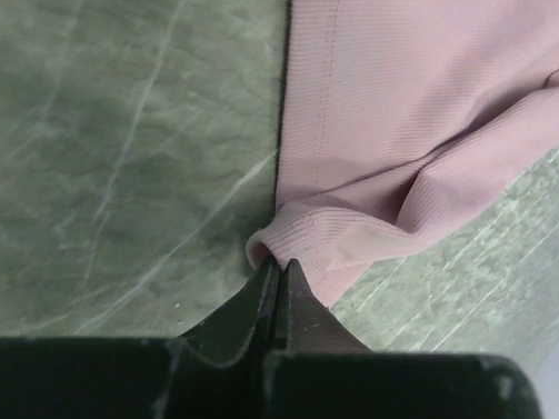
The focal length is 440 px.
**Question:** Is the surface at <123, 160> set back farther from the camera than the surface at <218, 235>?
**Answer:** No.

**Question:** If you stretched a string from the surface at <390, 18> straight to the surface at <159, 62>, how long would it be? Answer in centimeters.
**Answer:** 8.4 cm.

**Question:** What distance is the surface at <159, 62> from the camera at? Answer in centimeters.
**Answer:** 12.4 cm.

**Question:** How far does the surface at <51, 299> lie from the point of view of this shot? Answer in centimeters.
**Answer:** 14.5 cm.

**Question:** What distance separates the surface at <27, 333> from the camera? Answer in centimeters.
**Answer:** 14.6 cm.

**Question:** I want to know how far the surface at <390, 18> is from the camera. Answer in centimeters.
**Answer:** 15.4 cm.

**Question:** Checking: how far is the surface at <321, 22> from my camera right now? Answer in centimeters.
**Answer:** 14.2 cm.

